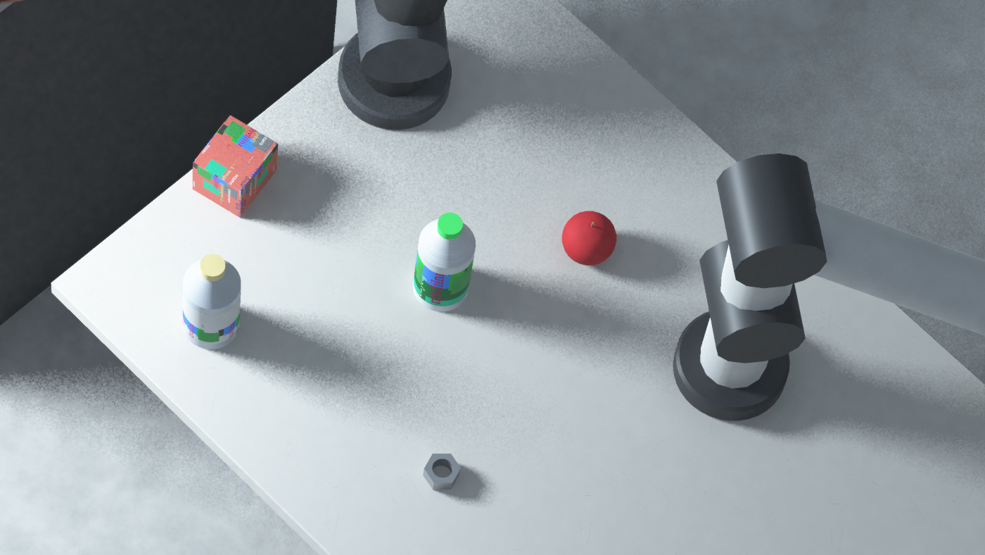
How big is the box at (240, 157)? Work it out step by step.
Physical size ~ 10.4 cm
Endpoints: (209, 198), (260, 132)
Apparent size = sqrt((260 - 209)**2 + (198 - 132)**2) = 83 px
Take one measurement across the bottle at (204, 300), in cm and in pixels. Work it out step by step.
Physical size ~ 6.8 cm
Endpoints: (183, 300), (240, 302)
Apparent size = sqrt((240 - 183)**2 + (302 - 300)**2) = 57 px
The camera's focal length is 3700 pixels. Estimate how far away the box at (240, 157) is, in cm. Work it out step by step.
Depth = focal length * physical size / apparent size = 3700 * 10.4 / 83 = 463.6 cm
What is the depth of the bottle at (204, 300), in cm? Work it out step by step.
Depth = focal length * physical size / apparent size = 3700 * 6.8 / 57 = 441.4 cm
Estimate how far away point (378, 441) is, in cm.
446.6
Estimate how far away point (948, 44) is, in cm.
555.9
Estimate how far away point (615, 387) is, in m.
4.525
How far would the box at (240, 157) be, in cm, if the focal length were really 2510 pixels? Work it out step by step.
Depth = focal length * physical size / apparent size = 2510 * 10.4 / 83 = 314.5 cm
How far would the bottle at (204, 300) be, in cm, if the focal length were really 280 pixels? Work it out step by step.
Depth = focal length * physical size / apparent size = 280 * 6.8 / 57 = 33.4 cm
